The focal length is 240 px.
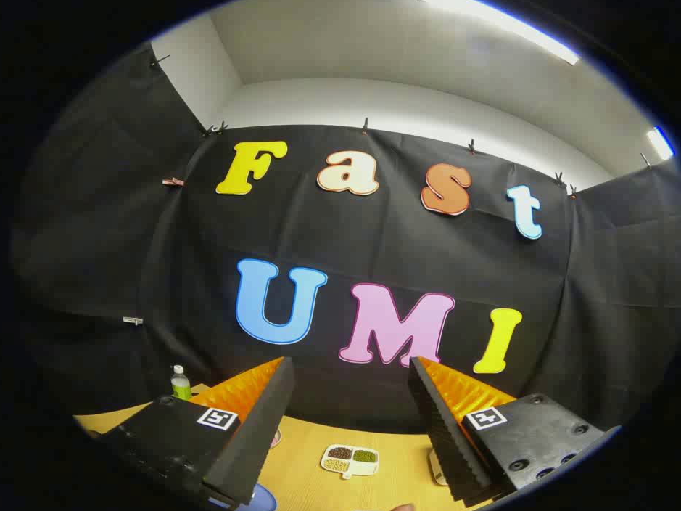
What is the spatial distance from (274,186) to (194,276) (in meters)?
0.510

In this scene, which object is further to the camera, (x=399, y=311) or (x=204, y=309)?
(x=204, y=309)

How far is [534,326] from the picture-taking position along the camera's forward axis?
0.625 metres

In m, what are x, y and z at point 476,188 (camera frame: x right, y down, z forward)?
(0.480, -0.284, 0.720)

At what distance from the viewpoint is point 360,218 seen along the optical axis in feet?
2.481

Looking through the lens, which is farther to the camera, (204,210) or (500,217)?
(204,210)

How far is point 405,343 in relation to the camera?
27.02 inches

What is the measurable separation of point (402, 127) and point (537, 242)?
0.751 meters

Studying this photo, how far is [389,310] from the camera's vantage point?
0.706 meters

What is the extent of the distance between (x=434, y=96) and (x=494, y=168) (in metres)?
0.553

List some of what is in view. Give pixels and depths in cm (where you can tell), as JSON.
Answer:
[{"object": "desk", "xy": [306, 461]}, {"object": "small green bottle", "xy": [180, 383], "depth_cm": 50.4}]

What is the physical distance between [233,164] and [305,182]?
1.175 ft

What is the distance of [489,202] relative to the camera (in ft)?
2.319

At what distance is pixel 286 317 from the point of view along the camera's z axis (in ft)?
2.474

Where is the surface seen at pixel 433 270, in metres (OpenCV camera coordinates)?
(0.291, 0.052, 0.706)

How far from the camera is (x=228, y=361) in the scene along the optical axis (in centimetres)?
77.3

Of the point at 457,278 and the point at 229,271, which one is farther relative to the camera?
the point at 229,271

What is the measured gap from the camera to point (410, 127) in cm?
83.2
